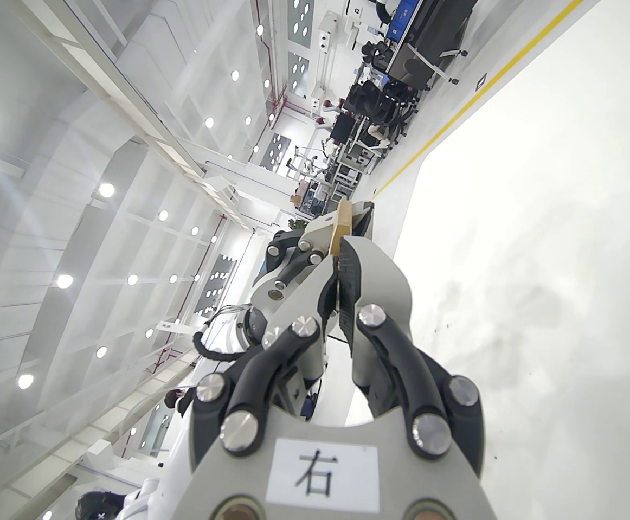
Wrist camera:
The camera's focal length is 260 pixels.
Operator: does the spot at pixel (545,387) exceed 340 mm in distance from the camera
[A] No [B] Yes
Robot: A
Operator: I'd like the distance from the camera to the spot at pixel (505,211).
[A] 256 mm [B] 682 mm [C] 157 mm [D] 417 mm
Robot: A
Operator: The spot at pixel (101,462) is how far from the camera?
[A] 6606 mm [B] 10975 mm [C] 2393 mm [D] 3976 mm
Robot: D
